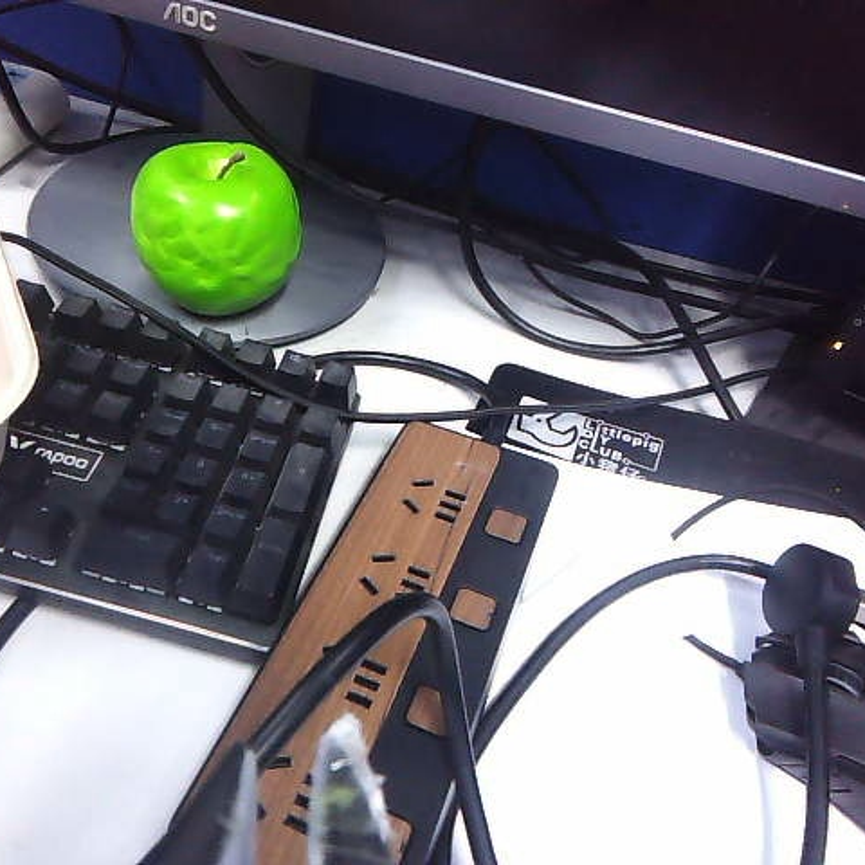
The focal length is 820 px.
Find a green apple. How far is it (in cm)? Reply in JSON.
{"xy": [217, 224], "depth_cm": 36.2}
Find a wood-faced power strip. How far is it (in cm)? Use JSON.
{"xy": [382, 536], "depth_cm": 31.2}
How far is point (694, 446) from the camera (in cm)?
40.8
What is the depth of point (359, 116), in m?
0.530
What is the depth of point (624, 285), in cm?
47.3
